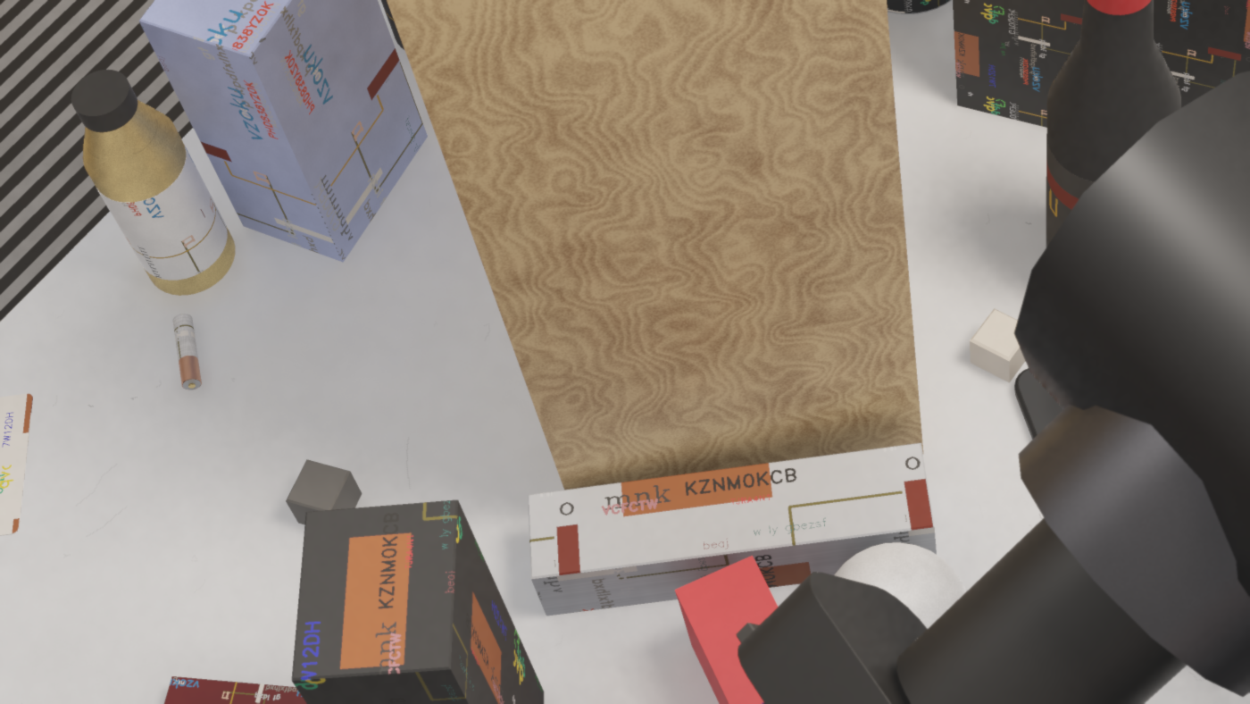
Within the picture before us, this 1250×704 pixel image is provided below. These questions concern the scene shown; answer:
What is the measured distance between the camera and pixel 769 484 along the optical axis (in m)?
1.032

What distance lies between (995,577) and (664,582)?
1.567 feet

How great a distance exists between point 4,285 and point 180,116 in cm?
25.6

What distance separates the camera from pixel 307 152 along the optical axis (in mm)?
1126

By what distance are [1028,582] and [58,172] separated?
6.149 feet

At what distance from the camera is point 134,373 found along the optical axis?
117.6cm

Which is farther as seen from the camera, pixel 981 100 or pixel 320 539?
pixel 981 100

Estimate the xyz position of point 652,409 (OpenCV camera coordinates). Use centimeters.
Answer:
(1.3, 2.6, 100.7)

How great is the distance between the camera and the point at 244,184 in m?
1.173

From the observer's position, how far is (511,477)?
1.104 meters

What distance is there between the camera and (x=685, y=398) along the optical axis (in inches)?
39.52

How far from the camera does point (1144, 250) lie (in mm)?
522

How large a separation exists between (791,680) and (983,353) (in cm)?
52.0

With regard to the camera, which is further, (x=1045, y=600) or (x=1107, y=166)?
(x=1107, y=166)

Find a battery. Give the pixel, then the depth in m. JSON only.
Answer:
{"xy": [187, 351], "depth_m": 1.166}

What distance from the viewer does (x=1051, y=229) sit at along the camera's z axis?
3.505ft

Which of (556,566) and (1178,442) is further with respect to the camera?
(556,566)

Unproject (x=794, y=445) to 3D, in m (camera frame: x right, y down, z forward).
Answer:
(0.081, 0.045, 1.051)
